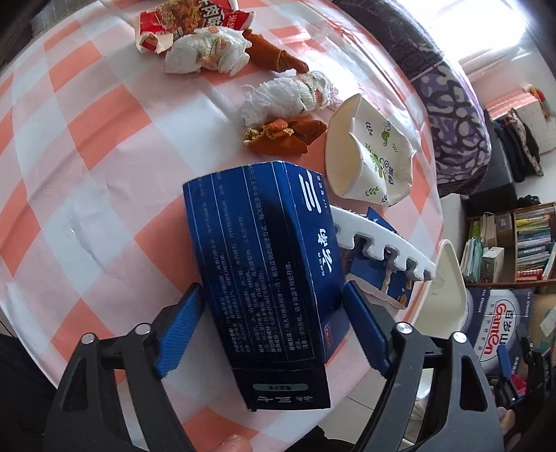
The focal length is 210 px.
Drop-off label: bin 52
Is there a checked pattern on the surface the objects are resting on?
Yes, it's checked.
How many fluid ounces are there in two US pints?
There are 32 US fluid ounces in two US pints.
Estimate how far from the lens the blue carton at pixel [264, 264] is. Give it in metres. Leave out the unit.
0.089
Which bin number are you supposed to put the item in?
Bin 52.
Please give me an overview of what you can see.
A dark blue box lies between my black gripper fingers on a pink and white checked surface. Beyond it is a line of assorted items, including a cream-coloured roll, crumpled whitish things, small brown pieces and a white strip with a notched edge. Shelves with various things on them are off to the right.
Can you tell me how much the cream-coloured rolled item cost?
No, I can't tell its price from the photo.
